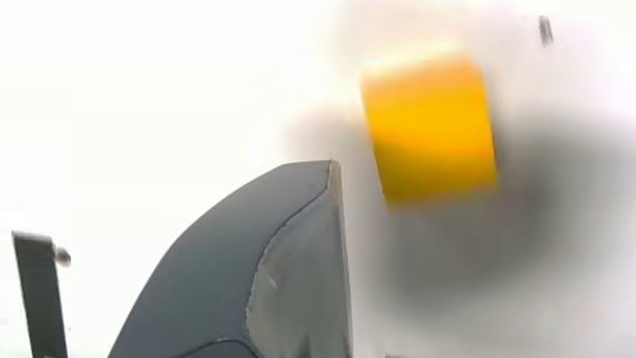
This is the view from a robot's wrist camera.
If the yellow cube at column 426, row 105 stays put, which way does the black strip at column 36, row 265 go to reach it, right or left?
right
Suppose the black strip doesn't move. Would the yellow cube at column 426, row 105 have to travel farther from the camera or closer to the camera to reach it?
farther
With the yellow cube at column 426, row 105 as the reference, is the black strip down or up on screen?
down
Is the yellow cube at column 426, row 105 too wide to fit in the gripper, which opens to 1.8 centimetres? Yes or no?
yes
